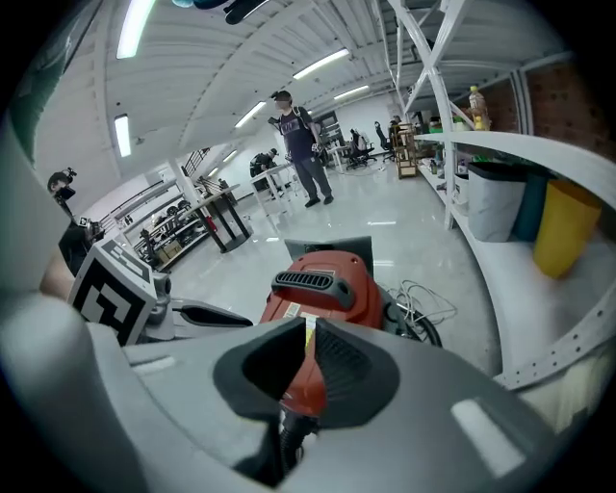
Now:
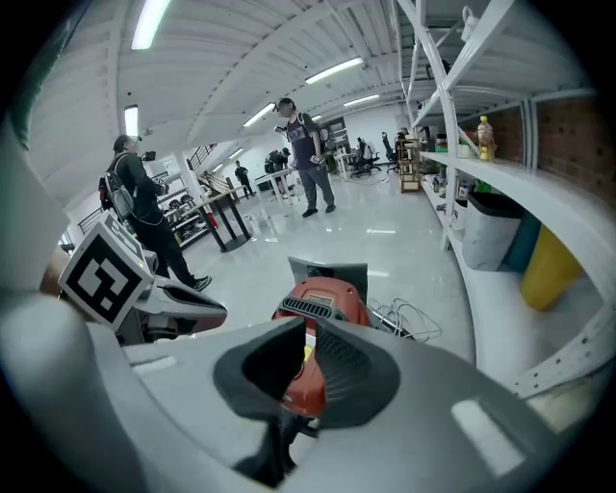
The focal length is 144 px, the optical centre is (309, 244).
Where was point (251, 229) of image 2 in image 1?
[250, 228]
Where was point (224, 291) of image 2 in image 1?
[227, 291]
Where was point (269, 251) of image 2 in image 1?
[270, 248]
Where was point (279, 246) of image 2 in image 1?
[279, 242]
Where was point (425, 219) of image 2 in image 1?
[426, 201]
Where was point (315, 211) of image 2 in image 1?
[315, 201]
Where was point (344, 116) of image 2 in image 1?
[335, 110]
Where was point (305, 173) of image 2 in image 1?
[301, 166]
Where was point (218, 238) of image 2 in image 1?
[217, 240]
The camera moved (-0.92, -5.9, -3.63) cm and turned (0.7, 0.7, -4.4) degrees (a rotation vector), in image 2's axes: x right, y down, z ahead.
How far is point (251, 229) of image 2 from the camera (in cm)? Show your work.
Same point in image 1: (250, 228)
Lens distortion: small
Without the rotation = (250, 228) rotated by (-0.7, -0.7, 4.4) degrees = (249, 225)
Disparity in y = 225 − 229 = -4 px, too small to triangulate
Estimated depth ≈ 248.5 cm
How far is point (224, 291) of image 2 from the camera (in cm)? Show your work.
Same point in image 1: (227, 291)
Lens distortion: too large to triangulate
Estimated depth ≈ 115.4 cm
